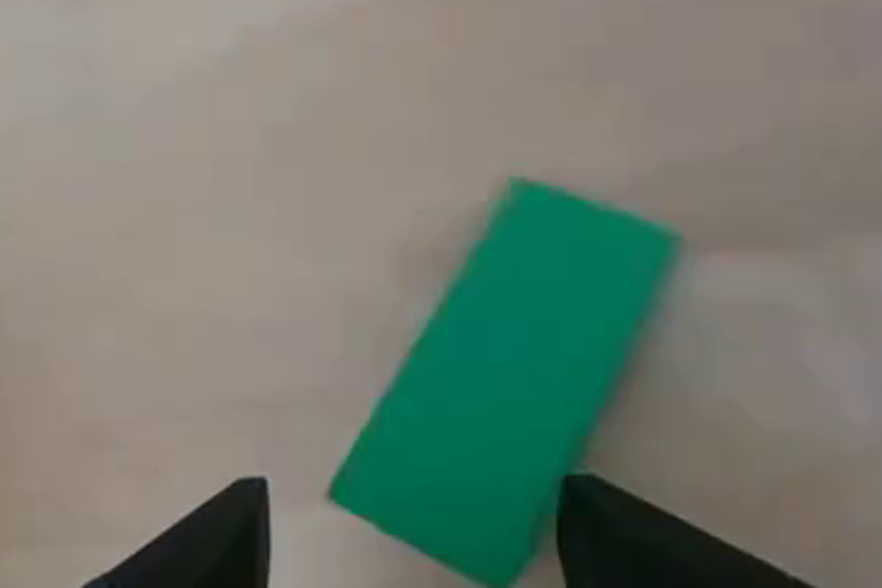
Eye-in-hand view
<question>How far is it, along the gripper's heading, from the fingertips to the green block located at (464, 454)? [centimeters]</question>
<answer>1.3cm</answer>
